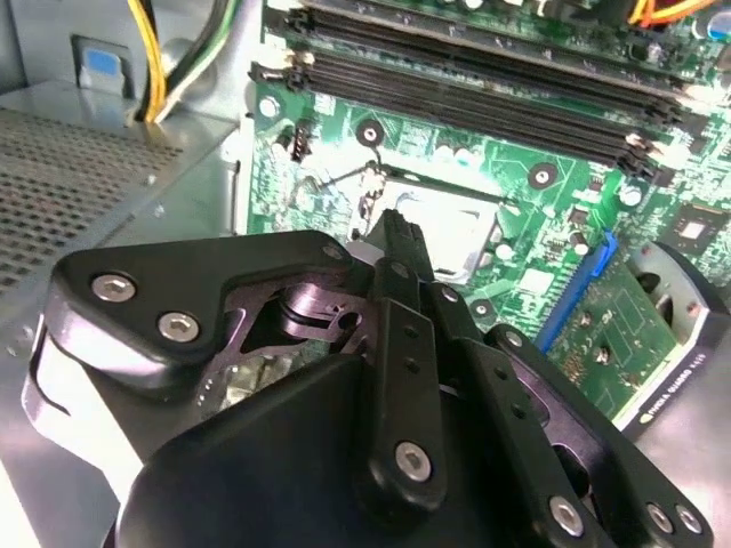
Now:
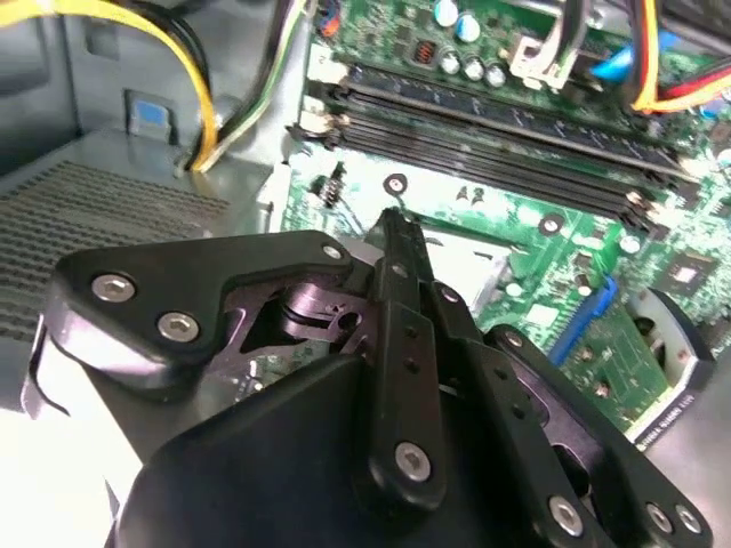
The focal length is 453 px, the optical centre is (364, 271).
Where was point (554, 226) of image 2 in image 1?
[546, 177]
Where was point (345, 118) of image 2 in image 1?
[309, 55]
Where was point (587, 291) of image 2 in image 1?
[584, 249]
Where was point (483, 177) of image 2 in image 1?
[465, 120]
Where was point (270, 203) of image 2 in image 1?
[236, 162]
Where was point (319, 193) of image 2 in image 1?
[285, 145]
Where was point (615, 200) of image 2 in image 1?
[612, 143]
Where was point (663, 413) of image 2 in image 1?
[670, 376]
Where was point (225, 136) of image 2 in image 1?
[177, 82]
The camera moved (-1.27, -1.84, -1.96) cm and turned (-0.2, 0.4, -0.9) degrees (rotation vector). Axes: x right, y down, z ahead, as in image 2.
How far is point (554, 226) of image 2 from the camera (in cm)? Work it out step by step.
Match in image 1: (546, 177)
Lens distortion: small
Corrected for the turn = (546, 177) rotated by (0.2, -0.4, 0.9) degrees = (544, 178)
Parallax in y = 178 - 226 = -48 px
Pixels from centre = 178 - 271 = -93 px
Depth = (focal length * move down - pixels from centre * move ahead) / parallax = (453 * (-1.84) - (-93) * (-1.96)) / (-48) = (-833.52 - 182.28) / (-48) = -1015.8 / (-48) = 21.2 cm
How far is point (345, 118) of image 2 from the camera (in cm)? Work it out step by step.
Match in image 1: (309, 55)
Lens distortion: small
Corrected for the turn = (309, 55) rotated by (0.2, -0.4, 0.9) degrees = (309, 52)
Parallax in y = 52 - 118 = -66 px
Pixels from centre = 52 - 271 = -219 px
Depth = (focal length * move down - pixels from centre * move ahead) / parallax = (453 * (-1.84) - (-219) * (-1.96)) / (-66) = (-833.52 - 429.24) / (-66) = -1262.76 / (-66) = 19.1 cm
